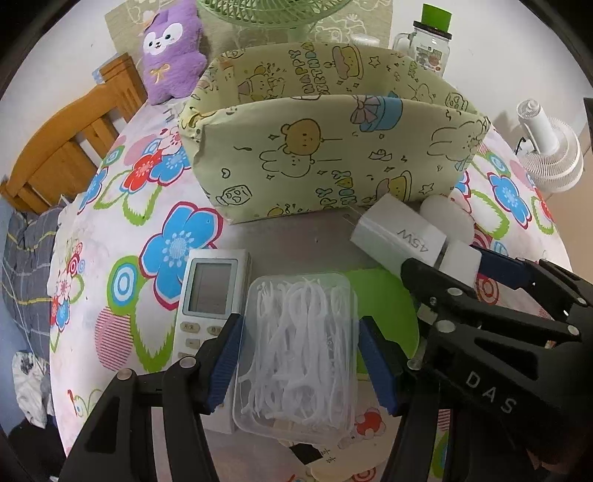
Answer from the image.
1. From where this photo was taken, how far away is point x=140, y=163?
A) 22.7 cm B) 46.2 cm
A)
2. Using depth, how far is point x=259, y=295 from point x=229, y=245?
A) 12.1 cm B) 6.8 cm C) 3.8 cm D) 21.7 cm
B)
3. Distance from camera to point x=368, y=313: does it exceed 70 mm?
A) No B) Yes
B)
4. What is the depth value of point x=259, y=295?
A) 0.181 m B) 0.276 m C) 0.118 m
C)
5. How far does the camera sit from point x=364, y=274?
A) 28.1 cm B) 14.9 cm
B)
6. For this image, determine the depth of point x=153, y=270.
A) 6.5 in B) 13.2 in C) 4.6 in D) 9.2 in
A)
